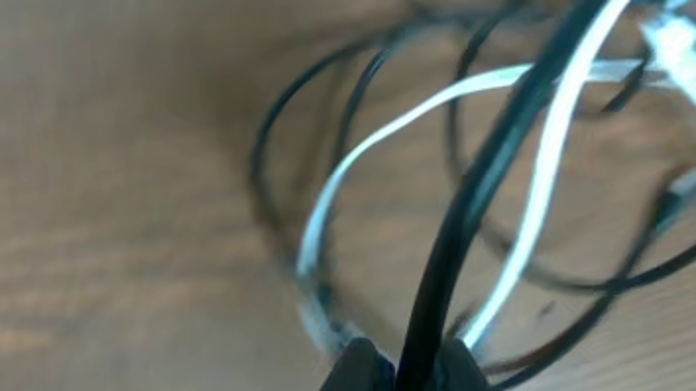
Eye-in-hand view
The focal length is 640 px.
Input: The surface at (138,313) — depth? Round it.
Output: 27 cm.
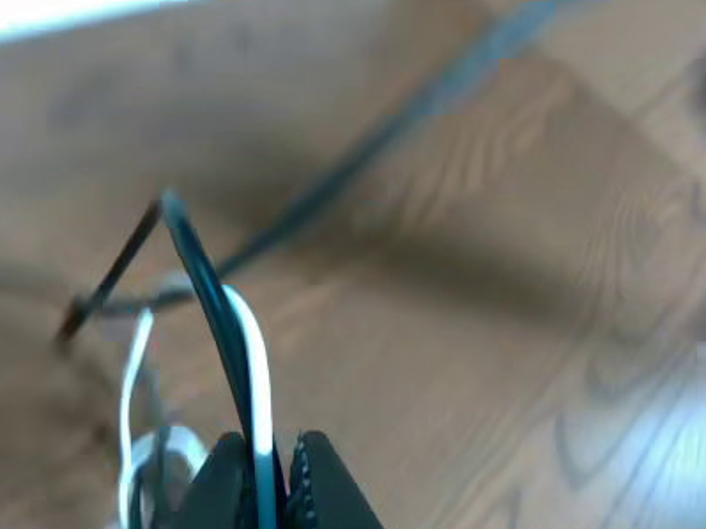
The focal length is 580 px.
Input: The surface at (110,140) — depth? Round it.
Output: 43 cm.
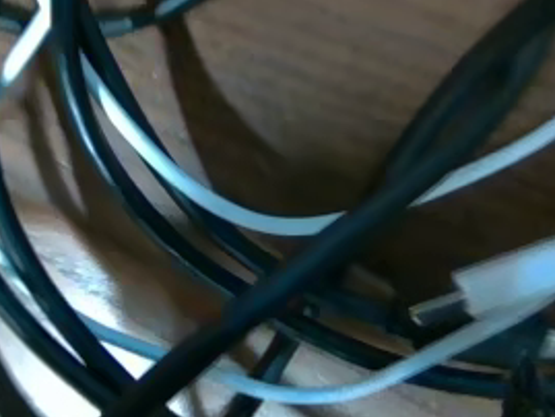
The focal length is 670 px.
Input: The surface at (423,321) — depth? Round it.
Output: 13 cm.
